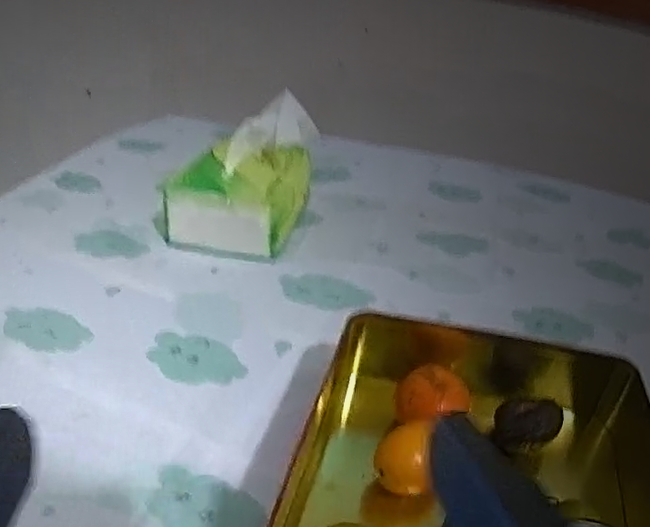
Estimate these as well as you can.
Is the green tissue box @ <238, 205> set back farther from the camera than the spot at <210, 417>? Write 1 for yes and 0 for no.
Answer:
1
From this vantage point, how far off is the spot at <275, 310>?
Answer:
approx. 0.403 metres
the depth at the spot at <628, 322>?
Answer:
approx. 0.426 metres
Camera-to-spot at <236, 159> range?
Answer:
approx. 0.477 metres
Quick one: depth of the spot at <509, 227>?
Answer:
approx. 0.562 metres
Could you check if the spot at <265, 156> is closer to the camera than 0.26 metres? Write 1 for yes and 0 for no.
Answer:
0
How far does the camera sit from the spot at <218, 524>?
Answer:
approx. 0.245 metres
